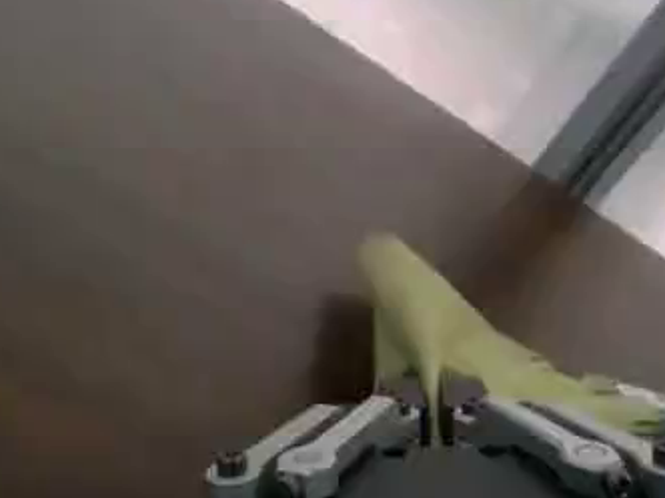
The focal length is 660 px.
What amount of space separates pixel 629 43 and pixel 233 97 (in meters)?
0.492

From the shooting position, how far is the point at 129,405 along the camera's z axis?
218 millimetres

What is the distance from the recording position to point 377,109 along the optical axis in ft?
1.671

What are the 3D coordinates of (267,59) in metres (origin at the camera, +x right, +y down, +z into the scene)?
(-0.046, -0.139, 0.485)

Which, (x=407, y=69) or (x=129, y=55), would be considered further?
(x=407, y=69)

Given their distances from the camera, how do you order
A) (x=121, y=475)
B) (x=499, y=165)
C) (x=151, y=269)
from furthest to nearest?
(x=499, y=165) → (x=151, y=269) → (x=121, y=475)

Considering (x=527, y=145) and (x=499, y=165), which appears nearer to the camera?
(x=499, y=165)

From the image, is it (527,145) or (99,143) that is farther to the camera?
(527,145)

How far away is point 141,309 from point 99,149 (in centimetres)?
10.0

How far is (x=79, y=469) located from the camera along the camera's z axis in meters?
0.195

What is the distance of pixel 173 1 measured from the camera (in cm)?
48.8

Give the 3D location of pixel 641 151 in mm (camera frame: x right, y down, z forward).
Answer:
(364, -115, 739)

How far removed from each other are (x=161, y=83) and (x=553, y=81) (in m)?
0.490

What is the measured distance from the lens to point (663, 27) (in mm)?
674

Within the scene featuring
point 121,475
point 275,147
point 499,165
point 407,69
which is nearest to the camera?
point 121,475

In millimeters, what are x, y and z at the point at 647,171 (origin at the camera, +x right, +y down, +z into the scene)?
(377, -93, 751)

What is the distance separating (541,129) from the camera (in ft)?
2.454

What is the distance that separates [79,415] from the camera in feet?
0.679

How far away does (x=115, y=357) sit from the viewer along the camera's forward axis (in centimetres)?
22.9

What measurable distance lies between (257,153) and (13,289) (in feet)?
0.571

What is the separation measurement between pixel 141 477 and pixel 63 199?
4.95 inches

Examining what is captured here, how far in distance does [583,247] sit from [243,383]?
0.351 m

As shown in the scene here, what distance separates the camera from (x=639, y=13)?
670 mm
